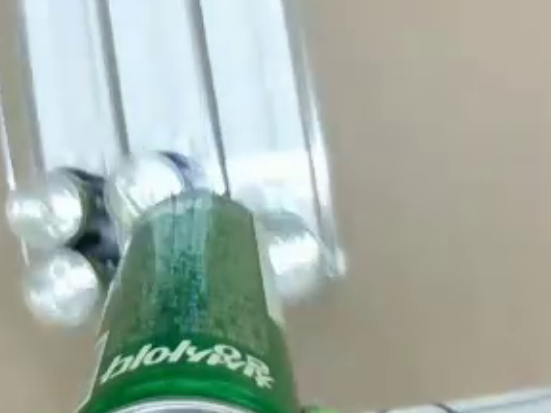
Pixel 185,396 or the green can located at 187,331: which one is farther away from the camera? The green can located at 187,331.
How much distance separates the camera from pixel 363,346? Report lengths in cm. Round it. 57 cm.
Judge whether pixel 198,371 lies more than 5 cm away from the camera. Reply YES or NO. YES.
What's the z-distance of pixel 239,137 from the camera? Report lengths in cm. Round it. 55 cm.
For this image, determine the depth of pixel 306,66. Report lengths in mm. 556 mm.
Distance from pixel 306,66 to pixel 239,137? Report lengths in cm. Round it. 8 cm.
